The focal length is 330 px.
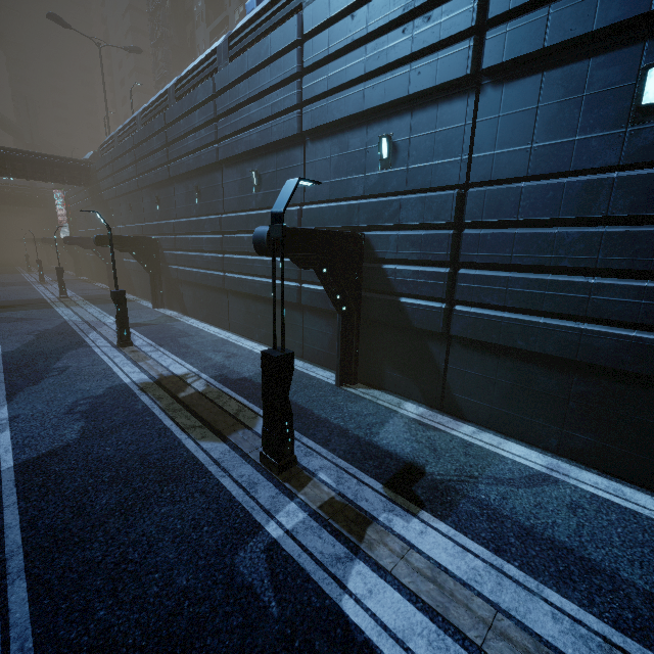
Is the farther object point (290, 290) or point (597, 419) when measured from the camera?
point (290, 290)

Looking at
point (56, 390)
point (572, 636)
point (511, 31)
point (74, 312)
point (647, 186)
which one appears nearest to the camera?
point (572, 636)

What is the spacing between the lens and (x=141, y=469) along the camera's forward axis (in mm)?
6633

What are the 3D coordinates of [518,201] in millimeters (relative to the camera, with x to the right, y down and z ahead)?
(4124, -2695, 7039)

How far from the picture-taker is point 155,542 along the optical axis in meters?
5.02

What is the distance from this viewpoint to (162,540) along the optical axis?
5.06 meters

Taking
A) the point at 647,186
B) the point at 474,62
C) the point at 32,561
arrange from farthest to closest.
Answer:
1. the point at 474,62
2. the point at 647,186
3. the point at 32,561

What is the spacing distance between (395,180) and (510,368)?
587 cm

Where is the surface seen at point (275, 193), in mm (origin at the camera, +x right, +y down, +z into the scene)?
(-2070, -5349, 13117)

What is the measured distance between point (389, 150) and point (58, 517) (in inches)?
430

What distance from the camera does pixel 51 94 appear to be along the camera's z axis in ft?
238

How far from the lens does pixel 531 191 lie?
6844 mm

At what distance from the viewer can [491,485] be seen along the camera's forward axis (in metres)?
6.42

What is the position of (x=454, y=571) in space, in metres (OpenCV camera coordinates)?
(1.83, 3.53, 4.71)

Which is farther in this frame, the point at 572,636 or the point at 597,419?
the point at 597,419

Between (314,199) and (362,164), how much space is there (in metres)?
2.30

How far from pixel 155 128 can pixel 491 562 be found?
25.2 metres

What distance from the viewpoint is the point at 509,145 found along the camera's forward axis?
283 inches

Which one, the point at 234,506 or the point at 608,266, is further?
the point at 608,266

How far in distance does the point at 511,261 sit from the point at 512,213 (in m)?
1.03

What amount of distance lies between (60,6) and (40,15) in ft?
16.6

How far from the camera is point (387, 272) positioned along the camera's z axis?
965cm

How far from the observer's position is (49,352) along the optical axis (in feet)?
44.5
